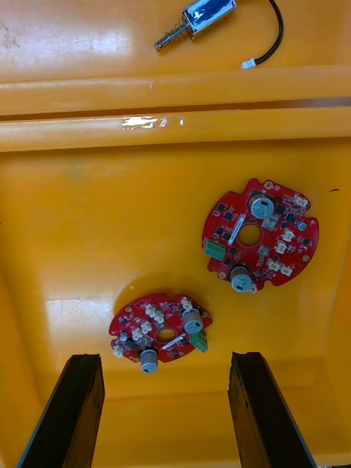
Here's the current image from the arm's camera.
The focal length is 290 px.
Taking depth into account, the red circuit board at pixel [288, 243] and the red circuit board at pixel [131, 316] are 145 millimetres apart.
